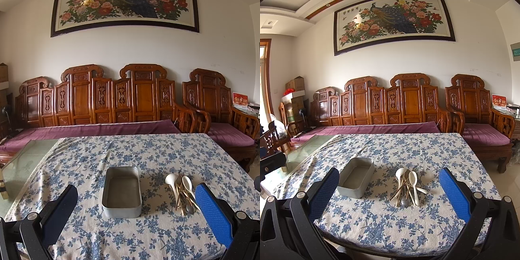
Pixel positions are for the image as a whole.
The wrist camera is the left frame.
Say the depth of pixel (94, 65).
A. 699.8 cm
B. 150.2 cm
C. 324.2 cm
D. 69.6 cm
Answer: B
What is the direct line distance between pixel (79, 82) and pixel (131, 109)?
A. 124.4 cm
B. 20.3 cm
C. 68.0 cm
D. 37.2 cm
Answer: C
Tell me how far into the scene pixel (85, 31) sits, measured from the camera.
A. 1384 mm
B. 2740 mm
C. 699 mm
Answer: A
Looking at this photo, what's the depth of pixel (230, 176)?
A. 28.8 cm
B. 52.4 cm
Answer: B
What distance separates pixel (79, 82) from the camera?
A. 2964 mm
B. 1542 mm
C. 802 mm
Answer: B
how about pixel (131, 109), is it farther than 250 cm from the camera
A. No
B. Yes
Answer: A
